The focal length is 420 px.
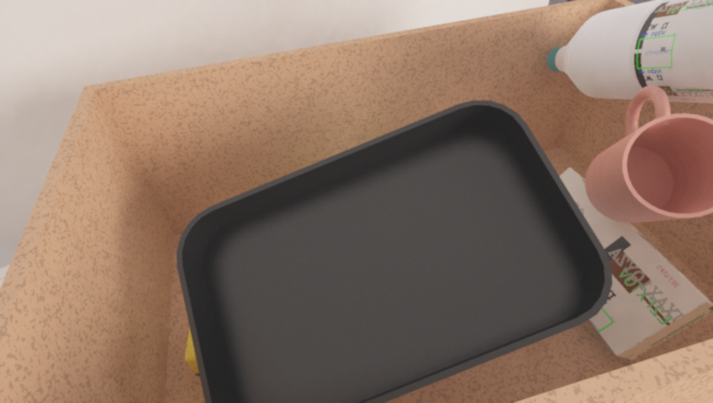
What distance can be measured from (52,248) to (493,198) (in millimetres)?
323

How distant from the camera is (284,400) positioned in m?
0.316

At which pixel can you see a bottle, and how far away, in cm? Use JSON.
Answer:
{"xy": [643, 51], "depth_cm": 35.1}

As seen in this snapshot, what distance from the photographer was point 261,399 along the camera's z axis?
0.319m

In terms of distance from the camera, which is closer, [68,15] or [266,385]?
[266,385]

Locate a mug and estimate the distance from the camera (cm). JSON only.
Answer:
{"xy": [655, 166], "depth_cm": 41.0}

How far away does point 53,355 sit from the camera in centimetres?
25.8

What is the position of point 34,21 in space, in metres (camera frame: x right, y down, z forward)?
(-0.368, -0.206, 0.481)

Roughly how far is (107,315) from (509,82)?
506mm

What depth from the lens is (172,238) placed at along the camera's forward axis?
1.809 feet

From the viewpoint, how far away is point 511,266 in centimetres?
32.2

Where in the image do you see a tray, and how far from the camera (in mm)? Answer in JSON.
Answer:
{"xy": [389, 265], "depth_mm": 337}

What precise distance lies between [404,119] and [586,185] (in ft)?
0.728

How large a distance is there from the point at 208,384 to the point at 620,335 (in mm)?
359

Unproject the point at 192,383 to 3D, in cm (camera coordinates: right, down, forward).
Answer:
(-16.2, 18.0, 41.7)

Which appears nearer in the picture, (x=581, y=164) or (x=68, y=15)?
(x=68, y=15)

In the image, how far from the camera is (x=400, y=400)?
15.47 inches

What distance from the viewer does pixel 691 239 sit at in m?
0.465

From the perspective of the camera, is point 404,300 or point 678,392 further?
point 404,300

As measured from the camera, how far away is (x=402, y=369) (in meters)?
0.310
